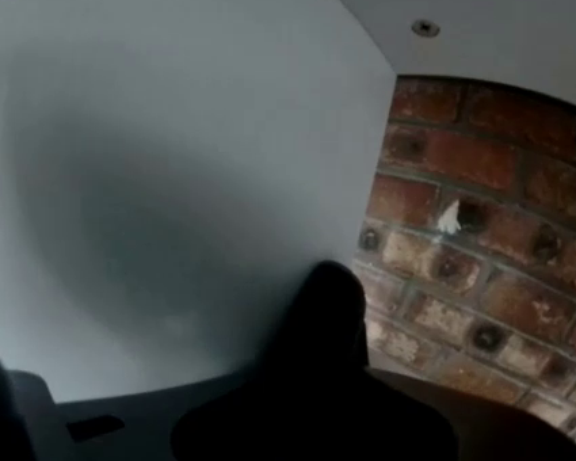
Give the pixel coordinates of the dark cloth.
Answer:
(324, 322)

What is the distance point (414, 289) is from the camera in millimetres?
202

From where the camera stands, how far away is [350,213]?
0.451 ft

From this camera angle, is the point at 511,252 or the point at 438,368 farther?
the point at 438,368

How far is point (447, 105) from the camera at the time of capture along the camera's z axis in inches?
6.39

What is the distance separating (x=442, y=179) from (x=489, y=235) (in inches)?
2.94

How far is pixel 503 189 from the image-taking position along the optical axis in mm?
132

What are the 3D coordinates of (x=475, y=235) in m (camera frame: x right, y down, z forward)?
(0.183, -0.002, 0.154)

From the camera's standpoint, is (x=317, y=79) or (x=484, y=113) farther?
(x=484, y=113)

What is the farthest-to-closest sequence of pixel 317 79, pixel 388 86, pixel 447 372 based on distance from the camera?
1. pixel 447 372
2. pixel 388 86
3. pixel 317 79

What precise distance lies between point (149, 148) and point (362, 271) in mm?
250

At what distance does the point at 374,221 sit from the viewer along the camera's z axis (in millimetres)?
234

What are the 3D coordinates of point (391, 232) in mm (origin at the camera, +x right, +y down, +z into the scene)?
(119, 0, 220)

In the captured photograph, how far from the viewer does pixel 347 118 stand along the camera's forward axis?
0.348 feet

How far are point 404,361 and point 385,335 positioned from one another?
45 millimetres

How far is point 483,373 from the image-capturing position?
0.13 metres

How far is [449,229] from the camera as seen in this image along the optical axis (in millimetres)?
173

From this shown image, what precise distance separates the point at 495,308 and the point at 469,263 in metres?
0.06
